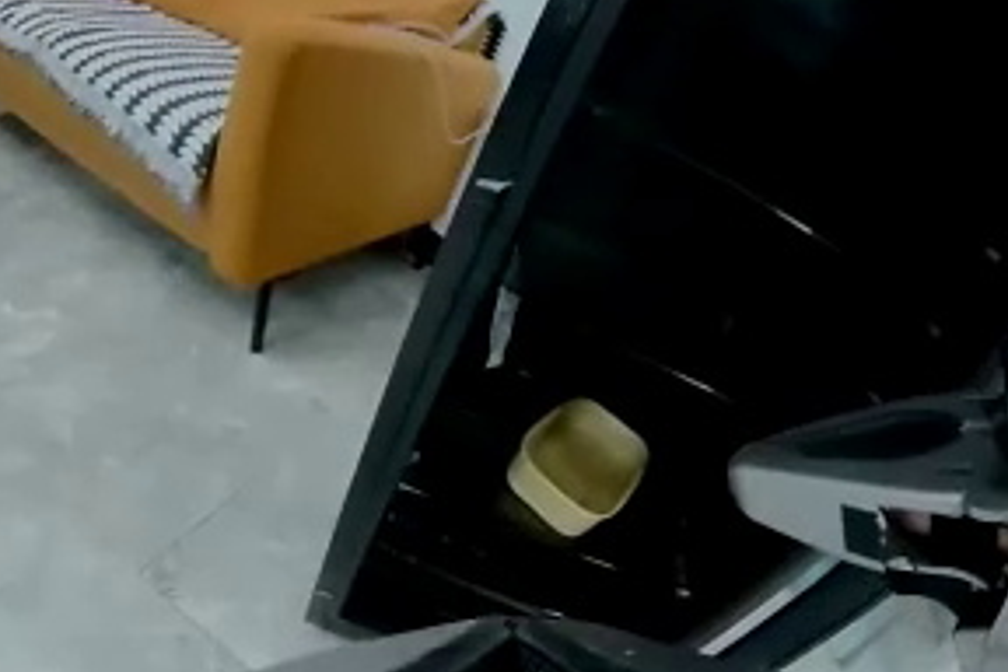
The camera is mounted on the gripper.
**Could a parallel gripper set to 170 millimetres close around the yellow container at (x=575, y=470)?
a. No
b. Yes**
b

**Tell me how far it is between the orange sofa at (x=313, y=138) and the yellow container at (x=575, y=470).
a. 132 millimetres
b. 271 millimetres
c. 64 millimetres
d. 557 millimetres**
d

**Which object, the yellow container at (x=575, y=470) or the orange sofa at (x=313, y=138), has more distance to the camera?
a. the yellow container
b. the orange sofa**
b

